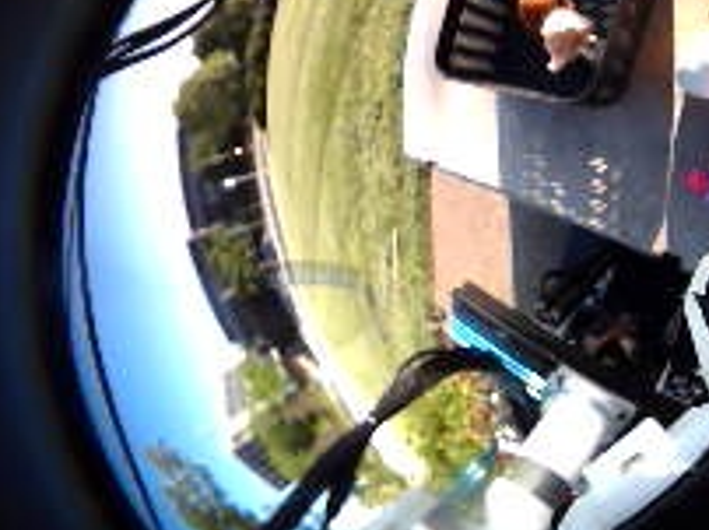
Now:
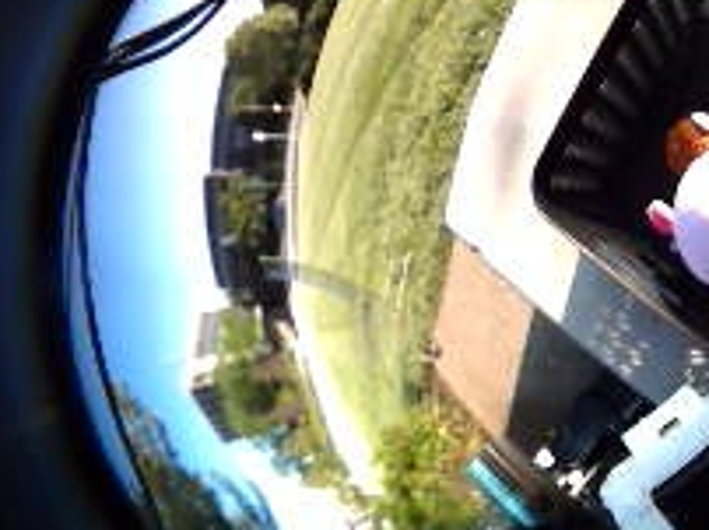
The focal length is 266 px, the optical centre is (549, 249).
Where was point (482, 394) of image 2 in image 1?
hidden
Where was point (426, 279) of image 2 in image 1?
[415, 247]
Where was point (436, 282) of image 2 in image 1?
[425, 246]
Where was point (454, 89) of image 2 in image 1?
[399, 66]
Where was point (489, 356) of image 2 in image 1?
hidden
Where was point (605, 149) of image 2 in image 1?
[489, 40]
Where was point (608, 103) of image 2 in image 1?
[480, 9]
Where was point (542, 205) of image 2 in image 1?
[443, 73]
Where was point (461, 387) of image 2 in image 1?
hidden
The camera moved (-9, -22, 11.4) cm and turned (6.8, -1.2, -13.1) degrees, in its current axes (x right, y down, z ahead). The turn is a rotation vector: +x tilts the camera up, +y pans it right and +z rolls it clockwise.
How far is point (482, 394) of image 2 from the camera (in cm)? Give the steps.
In image 1: hidden, so can't triangulate
Depth ≈ 156.9 cm
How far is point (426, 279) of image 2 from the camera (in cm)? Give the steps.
In image 1: (415, 247)
Lens distortion: too large to triangulate
Depth ≈ 174.7 cm
